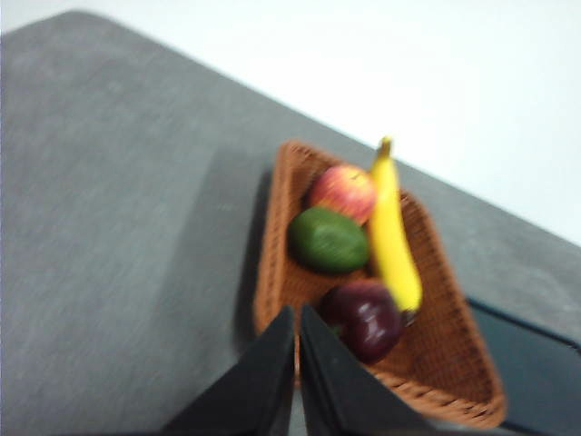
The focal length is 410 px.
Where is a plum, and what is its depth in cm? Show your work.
Position in the image: (365, 318)
Edge pixels: (339, 286), (392, 347)
Span in pixels = sqrt((392 - 339)^2 + (347 - 286)^2) = 81 px
Physical span ≈ 5.7 cm
Depth = focal length * physical span / span in pixels = 410 * 5.7 / 81 = 28.9 cm
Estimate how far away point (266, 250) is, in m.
0.304
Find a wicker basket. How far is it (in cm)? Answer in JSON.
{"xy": [454, 382], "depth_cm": 32.2}
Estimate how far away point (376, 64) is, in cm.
69.9
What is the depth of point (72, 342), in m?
0.248
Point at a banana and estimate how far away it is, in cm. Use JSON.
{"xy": [392, 232], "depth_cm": 42.9}
